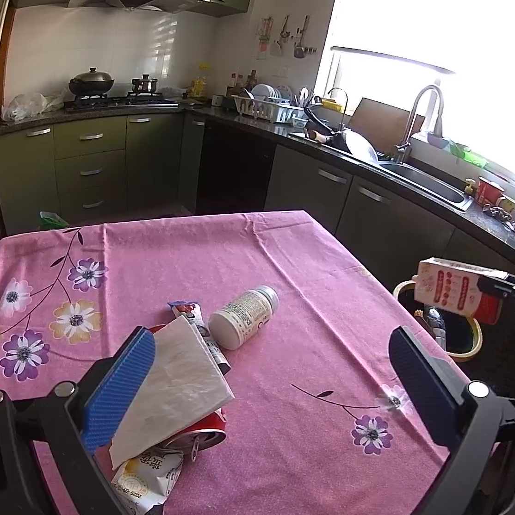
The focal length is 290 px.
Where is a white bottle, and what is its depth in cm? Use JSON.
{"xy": [238, 320], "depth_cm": 29.5}
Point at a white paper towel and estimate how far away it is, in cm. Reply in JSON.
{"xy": [184, 387], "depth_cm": 18.9}
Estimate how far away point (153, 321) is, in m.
0.322
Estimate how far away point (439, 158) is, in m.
1.199
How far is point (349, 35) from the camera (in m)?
1.373
